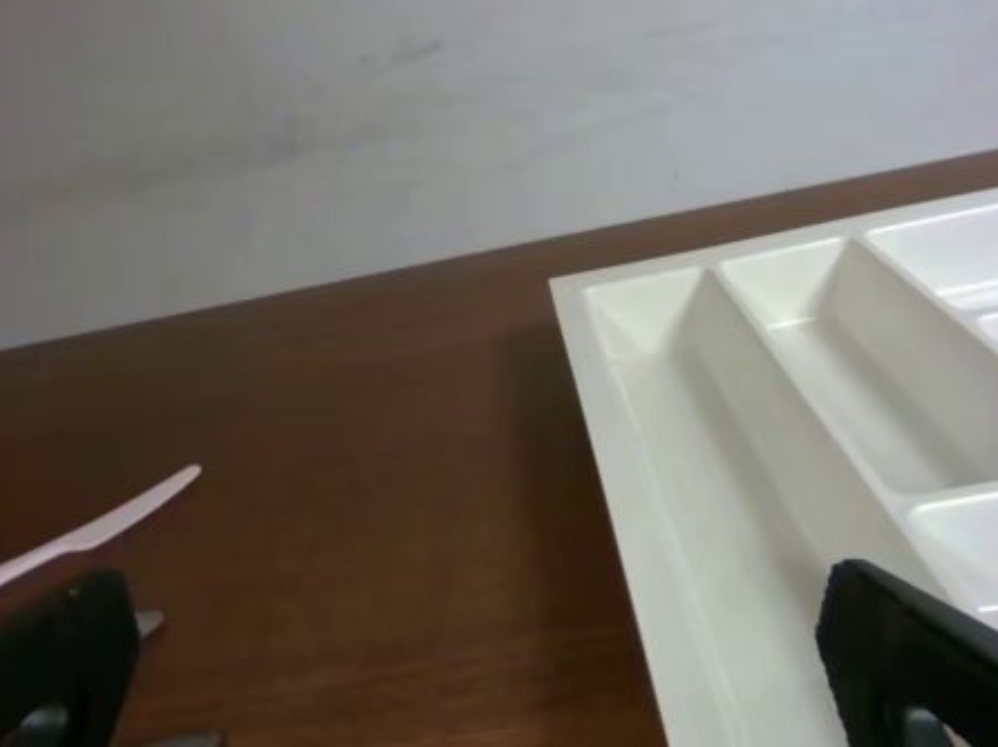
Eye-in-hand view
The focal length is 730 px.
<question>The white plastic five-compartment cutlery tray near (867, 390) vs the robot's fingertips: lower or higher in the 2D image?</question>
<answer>The white plastic five-compartment cutlery tray near (867, 390) is higher in the 2D image.</answer>
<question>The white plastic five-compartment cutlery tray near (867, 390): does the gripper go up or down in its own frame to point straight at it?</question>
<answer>Shift down.</answer>
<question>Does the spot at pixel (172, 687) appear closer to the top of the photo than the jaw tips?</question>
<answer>No.</answer>
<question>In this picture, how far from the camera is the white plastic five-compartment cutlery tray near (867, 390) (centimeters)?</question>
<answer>It's about 36.9cm away.</answer>
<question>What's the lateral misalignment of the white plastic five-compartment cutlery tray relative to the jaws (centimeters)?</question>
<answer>Roughly 19.5cm right.</answer>
